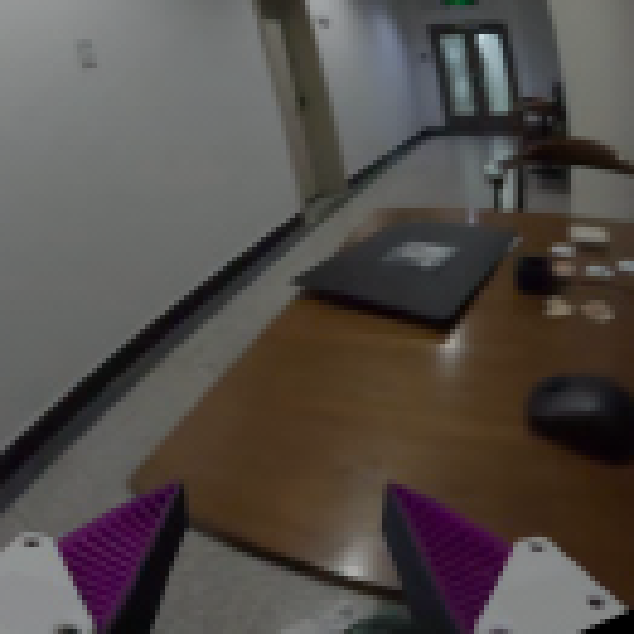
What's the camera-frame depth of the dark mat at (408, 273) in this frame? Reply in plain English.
Approximately 0.547 m.
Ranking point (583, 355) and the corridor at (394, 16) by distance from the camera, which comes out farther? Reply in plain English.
The corridor at (394, 16), by depth.
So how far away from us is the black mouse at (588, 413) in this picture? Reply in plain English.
Around 0.265 m.
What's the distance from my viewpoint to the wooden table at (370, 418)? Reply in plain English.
Depth: 0.351 m.
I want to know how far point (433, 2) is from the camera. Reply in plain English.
Roughly 4.987 m.
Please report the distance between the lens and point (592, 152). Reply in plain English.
Approximately 1.116 m.
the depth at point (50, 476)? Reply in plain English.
Maybe 1.376 m.
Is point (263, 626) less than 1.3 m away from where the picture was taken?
yes
